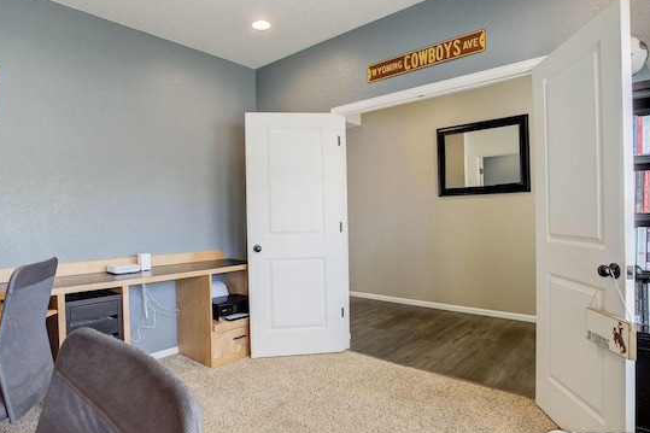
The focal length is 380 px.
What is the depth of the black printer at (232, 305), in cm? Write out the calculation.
Edge pixels: (212, 307), (248, 307)
True size ≈ 30.8 cm
Apparent size = 248 − 212 = 36 px
Depth = focal length × true size / apparent size = 380 × 30.8 / 36 = 325.1 cm
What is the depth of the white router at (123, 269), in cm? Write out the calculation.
Edge pixels: (106, 271), (140, 268)
True size ≈ 25.2 cm
Apparent size = √((140 − 106)² + (271 − 268)²) = 34 px
Depth = focal length × true size / apparent size = 380 × 25.2 / 34 = 281.6 cm
